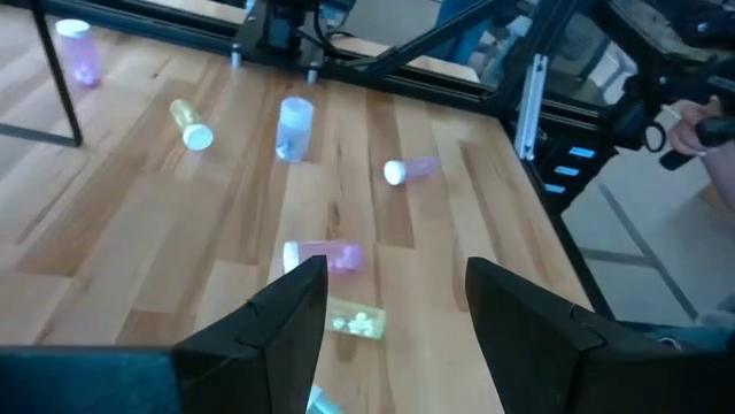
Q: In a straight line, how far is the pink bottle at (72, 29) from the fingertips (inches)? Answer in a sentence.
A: The Euclidean distance from the gripper fingertips to the pink bottle at (72, 29) is 17.6 in.
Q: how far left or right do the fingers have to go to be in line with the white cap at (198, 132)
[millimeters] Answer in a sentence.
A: The horizontal offset in the image from the tool tip to the white cap at (198, 132) is 181 mm to the left.
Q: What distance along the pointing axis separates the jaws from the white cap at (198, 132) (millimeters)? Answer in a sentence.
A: Moving straight along its axis, the tool tip reaches the level of the white cap at (198, 132) after 273 mm.
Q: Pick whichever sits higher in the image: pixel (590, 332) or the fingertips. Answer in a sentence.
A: In the image, the fingertips appear higher than pixel (590, 332).
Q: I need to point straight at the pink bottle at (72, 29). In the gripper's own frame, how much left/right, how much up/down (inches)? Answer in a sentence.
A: To center the pink bottle at (72, 29) on the tool axis, the gripper moves 12.1 in to the left and 3.9 in up.
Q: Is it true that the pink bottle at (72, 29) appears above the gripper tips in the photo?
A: Yes.
